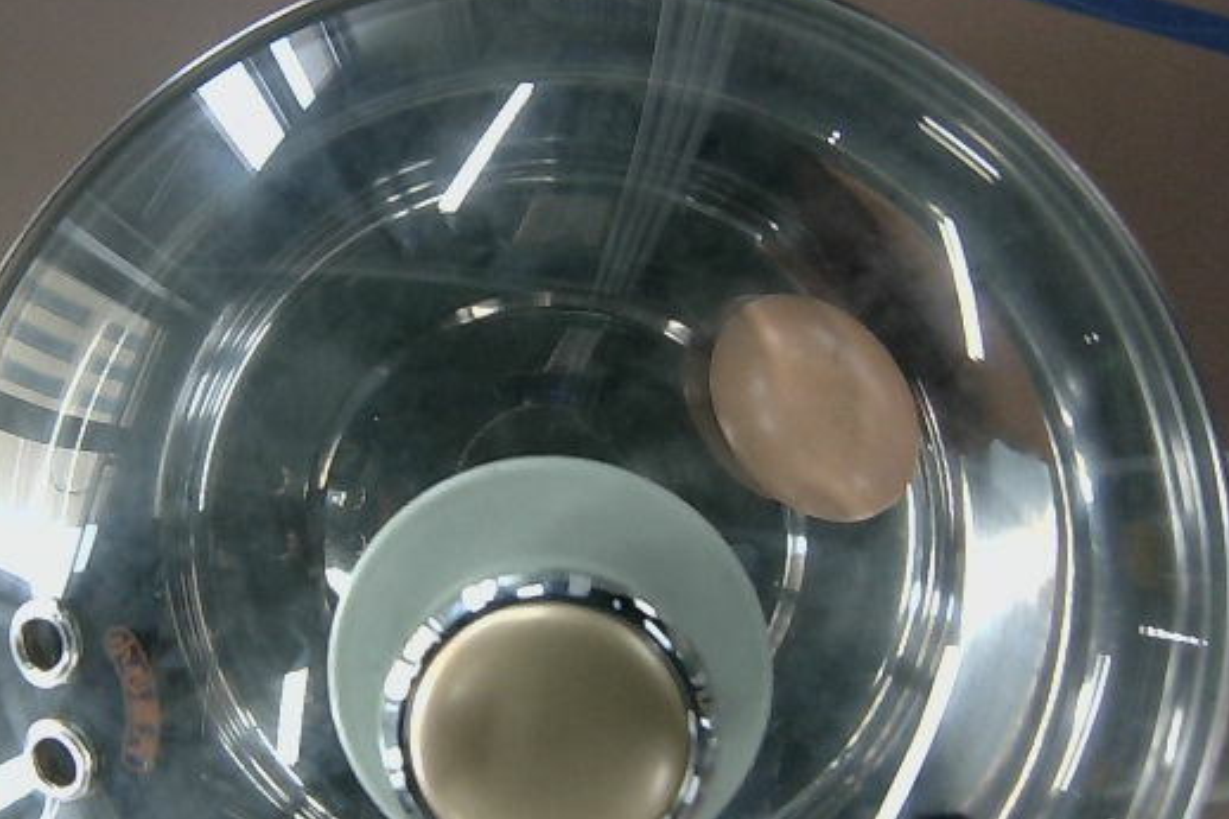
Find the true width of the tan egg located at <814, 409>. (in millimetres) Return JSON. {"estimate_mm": 42}
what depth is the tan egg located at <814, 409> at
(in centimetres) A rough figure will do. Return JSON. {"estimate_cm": 24}
